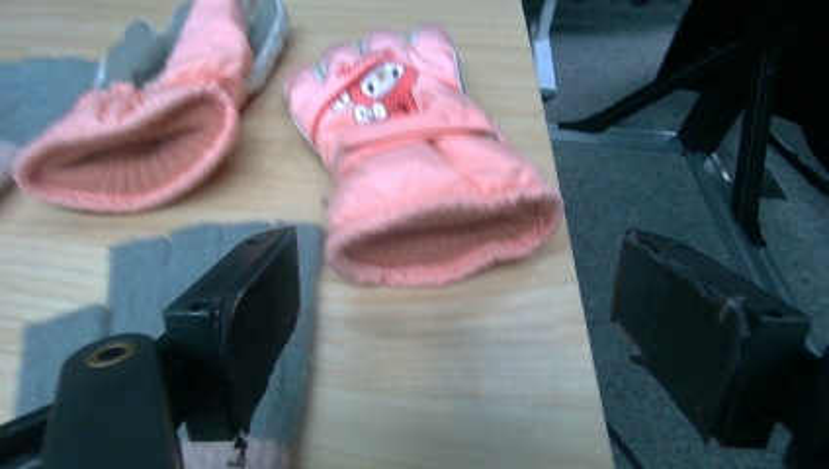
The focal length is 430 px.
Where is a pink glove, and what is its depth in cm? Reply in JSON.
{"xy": [139, 141], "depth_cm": 20.5}
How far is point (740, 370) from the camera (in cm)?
6.3
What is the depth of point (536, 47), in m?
1.519
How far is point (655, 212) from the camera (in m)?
1.048
